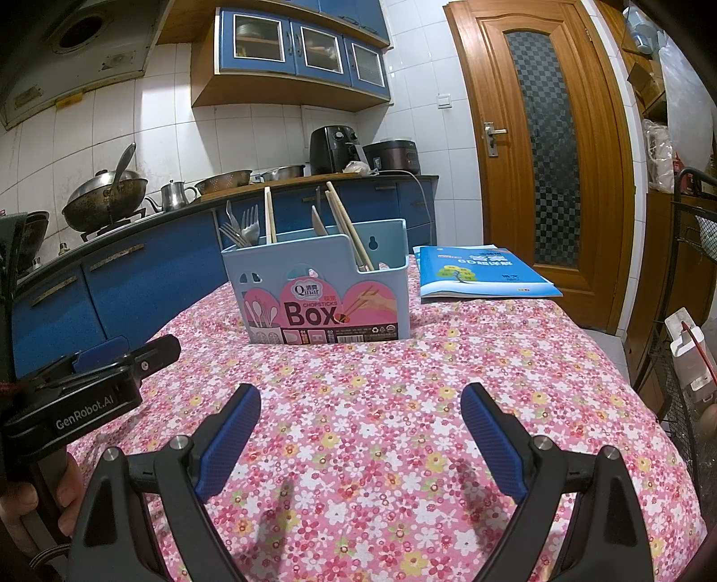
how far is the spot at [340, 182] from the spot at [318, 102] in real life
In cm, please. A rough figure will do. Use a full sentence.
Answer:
From the spot at [318, 102] to the spot at [340, 182] it is 79 cm.
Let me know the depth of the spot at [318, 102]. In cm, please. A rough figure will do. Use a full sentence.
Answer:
Judging by eye, the spot at [318, 102] is 121 cm from the camera.
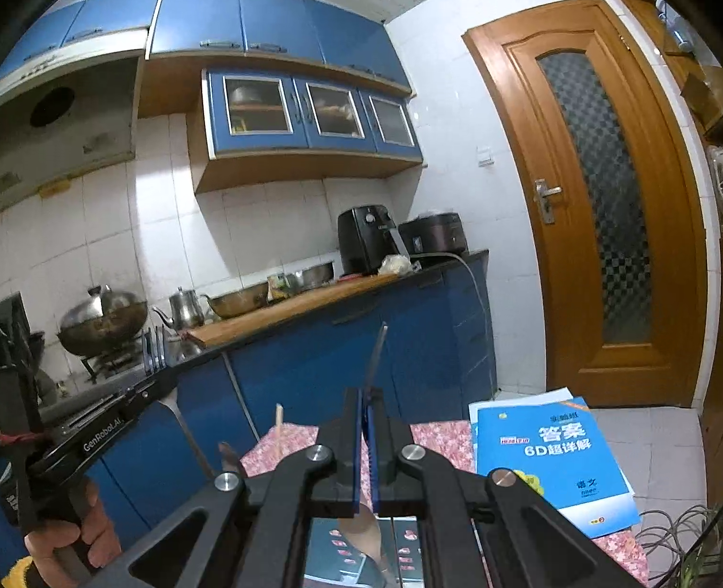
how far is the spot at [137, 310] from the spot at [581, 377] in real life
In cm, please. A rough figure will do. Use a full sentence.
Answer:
From the spot at [581, 377] to the spot at [137, 310] it is 167 cm.
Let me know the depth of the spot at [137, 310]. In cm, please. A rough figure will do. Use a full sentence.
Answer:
Judging by eye, the spot at [137, 310] is 61 cm from the camera.
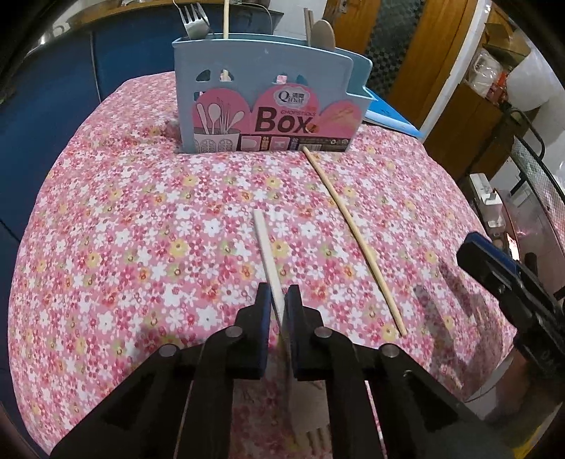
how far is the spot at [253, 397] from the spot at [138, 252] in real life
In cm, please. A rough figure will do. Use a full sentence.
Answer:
From the spot at [138, 252] to the spot at [253, 397] it is 11 cm.
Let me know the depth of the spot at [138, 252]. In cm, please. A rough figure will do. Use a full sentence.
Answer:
Judging by eye, the spot at [138, 252] is 12 cm from the camera.
